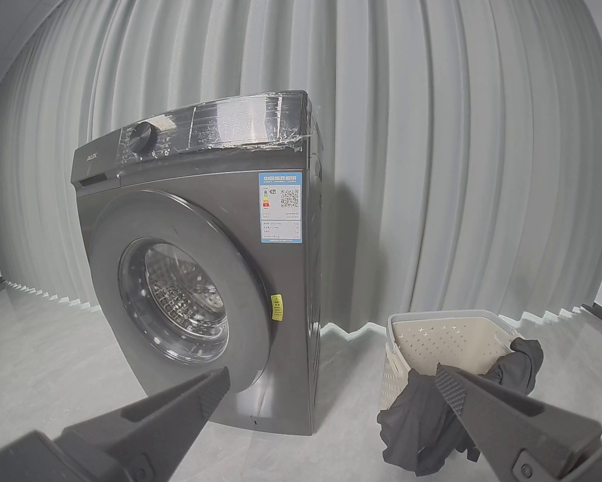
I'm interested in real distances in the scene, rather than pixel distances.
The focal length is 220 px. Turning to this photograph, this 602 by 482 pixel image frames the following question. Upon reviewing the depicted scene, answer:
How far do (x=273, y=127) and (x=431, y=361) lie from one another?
2.548 feet

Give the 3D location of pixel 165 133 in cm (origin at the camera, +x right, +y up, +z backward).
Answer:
(-23.5, 18.7, -32.8)

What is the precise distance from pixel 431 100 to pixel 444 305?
97.1cm

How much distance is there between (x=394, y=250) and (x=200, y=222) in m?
0.80

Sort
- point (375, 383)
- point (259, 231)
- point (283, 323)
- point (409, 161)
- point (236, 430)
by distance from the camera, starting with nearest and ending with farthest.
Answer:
point (259, 231) < point (283, 323) < point (236, 430) < point (375, 383) < point (409, 161)

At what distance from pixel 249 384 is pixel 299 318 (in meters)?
0.18

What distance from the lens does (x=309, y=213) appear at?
0.35m

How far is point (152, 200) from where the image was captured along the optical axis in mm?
325

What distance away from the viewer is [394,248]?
0.88m

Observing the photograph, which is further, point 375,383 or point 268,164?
point 375,383

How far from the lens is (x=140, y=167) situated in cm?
34.7

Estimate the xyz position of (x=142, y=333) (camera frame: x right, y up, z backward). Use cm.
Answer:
(-39.6, -21.4, -44.3)

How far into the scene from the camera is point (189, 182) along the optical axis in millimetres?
342

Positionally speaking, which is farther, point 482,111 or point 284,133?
point 482,111

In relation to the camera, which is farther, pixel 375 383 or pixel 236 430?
pixel 375 383

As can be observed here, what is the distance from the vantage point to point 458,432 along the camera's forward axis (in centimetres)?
27.2

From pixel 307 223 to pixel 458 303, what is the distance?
1.00 meters

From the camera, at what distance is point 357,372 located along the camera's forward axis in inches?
29.23

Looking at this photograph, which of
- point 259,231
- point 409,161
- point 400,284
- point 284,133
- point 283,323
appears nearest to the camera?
point 284,133

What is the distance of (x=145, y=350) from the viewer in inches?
17.27

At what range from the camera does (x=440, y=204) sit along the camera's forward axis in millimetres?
807

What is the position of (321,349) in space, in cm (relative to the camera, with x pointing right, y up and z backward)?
(8.5, -48.3, -88.9)

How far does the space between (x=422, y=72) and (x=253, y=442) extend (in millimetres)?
1422
